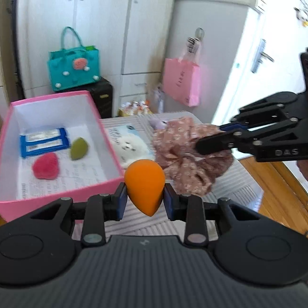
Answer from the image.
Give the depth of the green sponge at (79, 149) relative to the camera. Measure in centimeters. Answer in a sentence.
Along the camera's viewing axis, the green sponge at (79, 149) is 36.7 cm out.

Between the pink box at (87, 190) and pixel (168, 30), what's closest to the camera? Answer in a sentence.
Comparing how far the pink box at (87, 190) and pixel (168, 30) are from the camera, the nearer is the pink box at (87, 190).

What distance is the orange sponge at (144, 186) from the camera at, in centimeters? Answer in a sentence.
Measured from the camera, the orange sponge at (144, 186) is 14.1 cm away.

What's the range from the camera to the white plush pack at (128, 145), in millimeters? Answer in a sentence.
Relative to the camera, the white plush pack at (128, 145) sits at a depth of 421 mm.

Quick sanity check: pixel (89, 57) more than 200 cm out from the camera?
no

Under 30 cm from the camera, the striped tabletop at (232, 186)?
no

